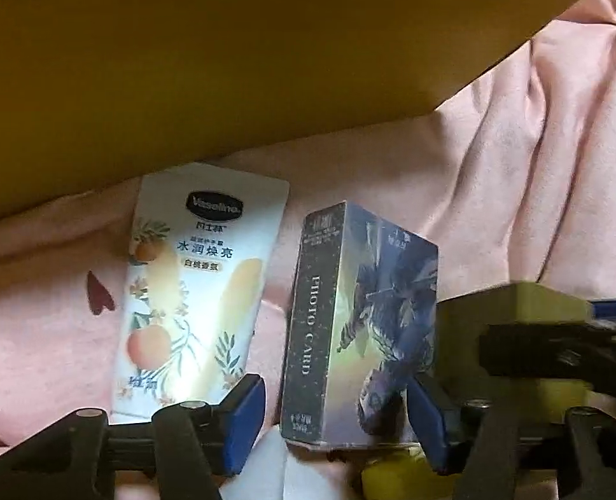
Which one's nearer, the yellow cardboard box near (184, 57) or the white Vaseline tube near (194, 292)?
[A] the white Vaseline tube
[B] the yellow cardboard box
B
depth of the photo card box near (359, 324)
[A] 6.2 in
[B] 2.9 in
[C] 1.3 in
A
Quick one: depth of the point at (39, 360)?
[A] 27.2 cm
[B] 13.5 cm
B
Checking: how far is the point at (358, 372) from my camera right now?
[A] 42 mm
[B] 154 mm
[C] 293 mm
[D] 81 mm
B
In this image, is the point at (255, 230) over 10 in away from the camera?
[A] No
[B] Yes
A
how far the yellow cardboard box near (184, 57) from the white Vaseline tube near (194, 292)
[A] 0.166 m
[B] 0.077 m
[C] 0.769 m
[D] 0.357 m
B
